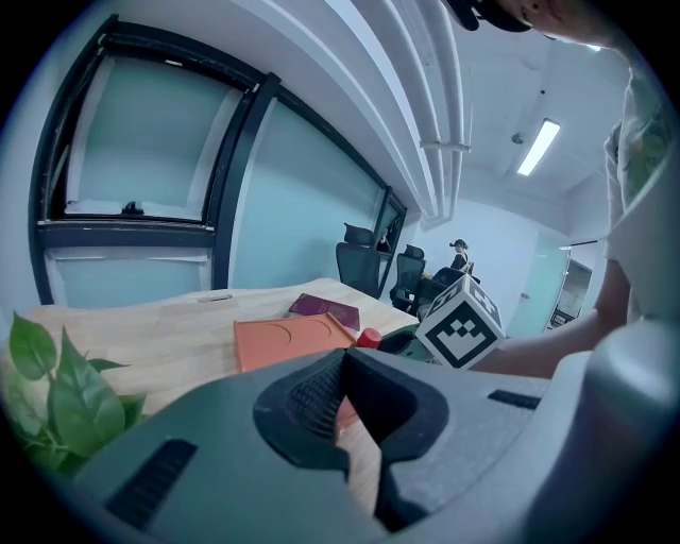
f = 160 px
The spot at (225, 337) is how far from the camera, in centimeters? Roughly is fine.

about 33 cm

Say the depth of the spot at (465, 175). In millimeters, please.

about 2653 mm

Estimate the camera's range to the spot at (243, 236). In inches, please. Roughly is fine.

about 33 in

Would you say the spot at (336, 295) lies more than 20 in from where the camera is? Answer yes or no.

yes

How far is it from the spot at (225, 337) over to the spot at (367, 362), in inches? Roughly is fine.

about 16 in

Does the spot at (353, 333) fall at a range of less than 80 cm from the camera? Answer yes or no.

yes

